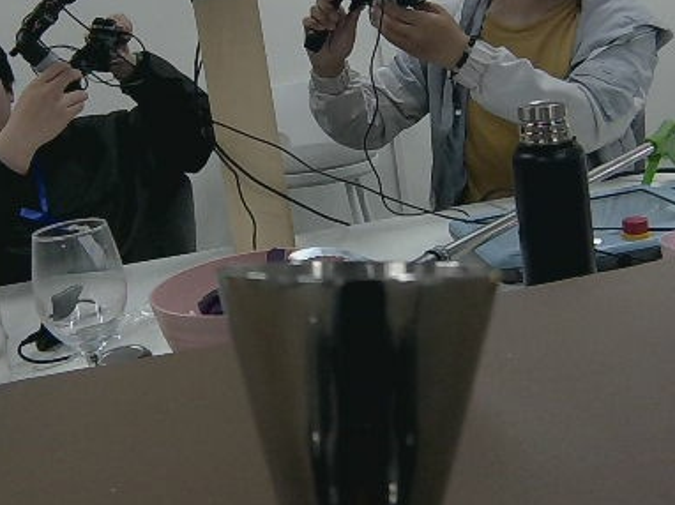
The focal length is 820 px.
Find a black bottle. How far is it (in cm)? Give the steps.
Pixel: (550, 168)
Edge pixels: (514, 194), (586, 187)
Span in pixels = √((586 - 514)² + (194 - 187)²) = 72 px
Real span ≈ 6.7 cm
Depth = focal length · real span / span in pixels = 820 · 6.7 / 72 = 76.3 cm
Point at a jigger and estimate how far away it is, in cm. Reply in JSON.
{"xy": [357, 354], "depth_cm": 11.7}
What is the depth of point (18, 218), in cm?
135.4
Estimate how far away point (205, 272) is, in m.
0.872
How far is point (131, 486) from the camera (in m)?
0.444
